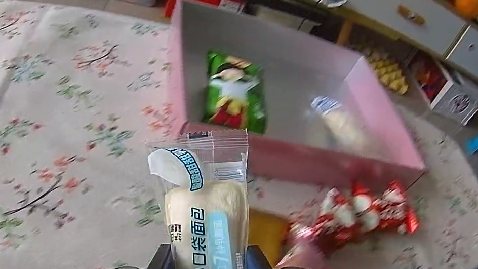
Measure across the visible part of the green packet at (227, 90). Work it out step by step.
True size ≈ 4.8 cm
Edges: (205, 89), (264, 93)
Size in pixels = √((264 − 205)² + (93 − 89)²) = 59 px
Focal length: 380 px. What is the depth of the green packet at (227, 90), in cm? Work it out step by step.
Depth = focal length × true size / size in pixels = 380 × 4.8 / 59 = 30.9 cm
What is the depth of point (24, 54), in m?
0.309
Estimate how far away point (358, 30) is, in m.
1.344
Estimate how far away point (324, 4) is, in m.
0.983
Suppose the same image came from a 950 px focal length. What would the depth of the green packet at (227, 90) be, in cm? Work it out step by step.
Depth = focal length × true size / size in pixels = 950 × 4.8 / 59 = 77.3 cm
